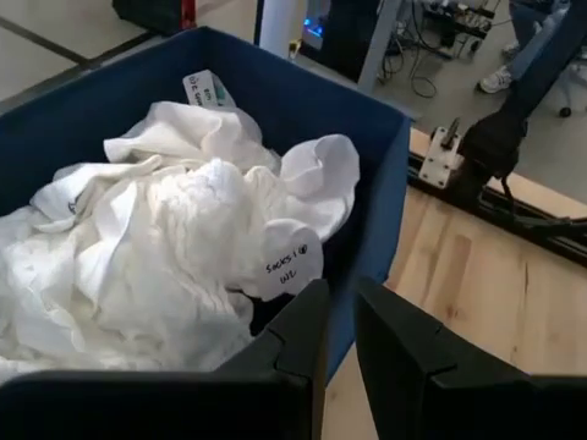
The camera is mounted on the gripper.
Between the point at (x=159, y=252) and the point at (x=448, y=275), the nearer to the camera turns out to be the point at (x=159, y=252).
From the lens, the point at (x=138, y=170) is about 12 in away.
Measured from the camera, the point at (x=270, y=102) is 17 in away.
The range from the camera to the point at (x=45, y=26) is 92 in.
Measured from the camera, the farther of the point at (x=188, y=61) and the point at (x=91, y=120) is the point at (x=188, y=61).
